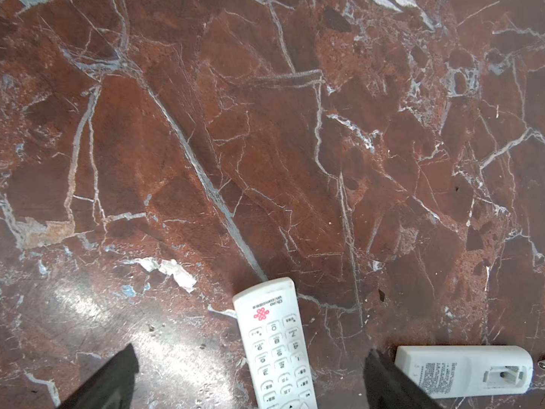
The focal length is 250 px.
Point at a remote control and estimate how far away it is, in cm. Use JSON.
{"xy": [266, 305], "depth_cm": 19.9}
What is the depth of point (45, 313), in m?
0.176
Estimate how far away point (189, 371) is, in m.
0.207
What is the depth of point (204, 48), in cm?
18.5
